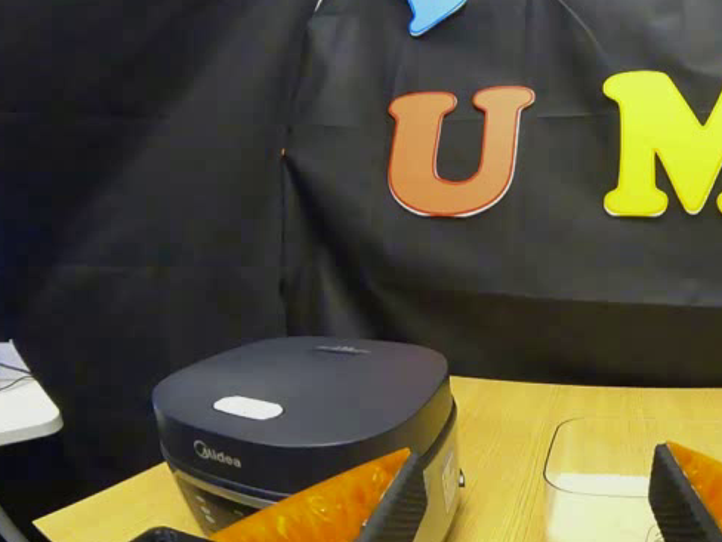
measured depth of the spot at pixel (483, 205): 820mm
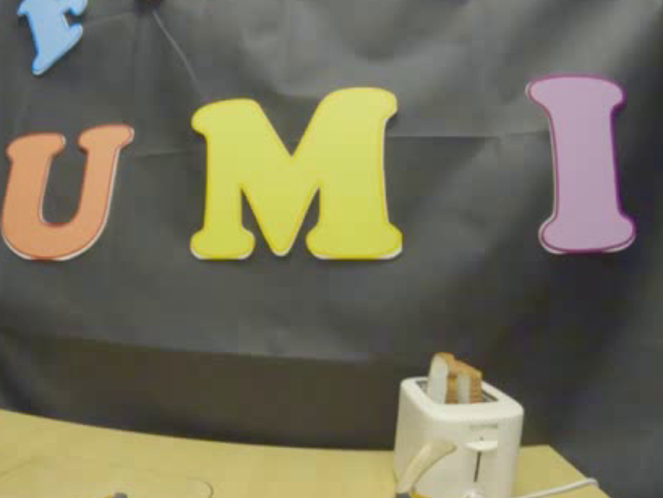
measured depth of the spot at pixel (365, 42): 874mm
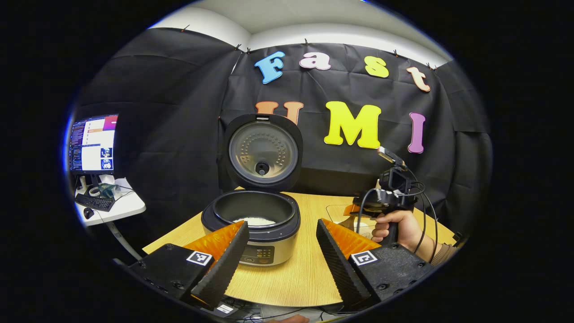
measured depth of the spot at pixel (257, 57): 851mm
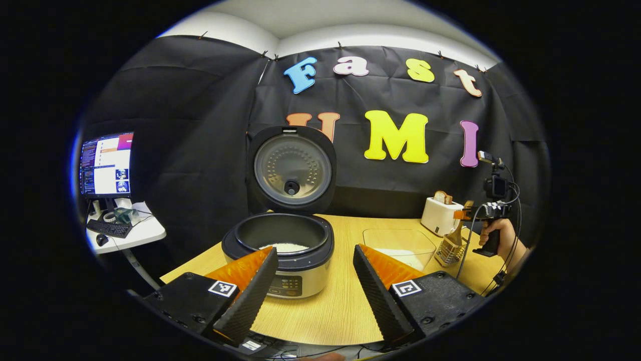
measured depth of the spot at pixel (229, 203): 860mm
